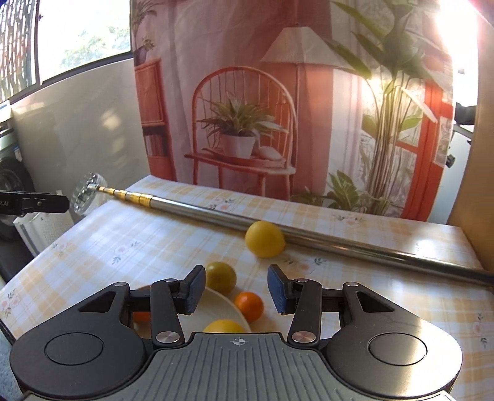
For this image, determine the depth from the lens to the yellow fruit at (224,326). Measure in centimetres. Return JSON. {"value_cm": 20.6}
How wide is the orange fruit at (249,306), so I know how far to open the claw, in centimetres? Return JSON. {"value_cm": 2.9}
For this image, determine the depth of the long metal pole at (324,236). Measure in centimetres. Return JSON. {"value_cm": 35.0}
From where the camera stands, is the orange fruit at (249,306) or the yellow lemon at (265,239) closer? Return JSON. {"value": "orange fruit"}
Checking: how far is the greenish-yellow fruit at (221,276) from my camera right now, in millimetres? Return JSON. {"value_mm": 283}
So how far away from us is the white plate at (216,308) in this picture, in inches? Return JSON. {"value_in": 10.4}
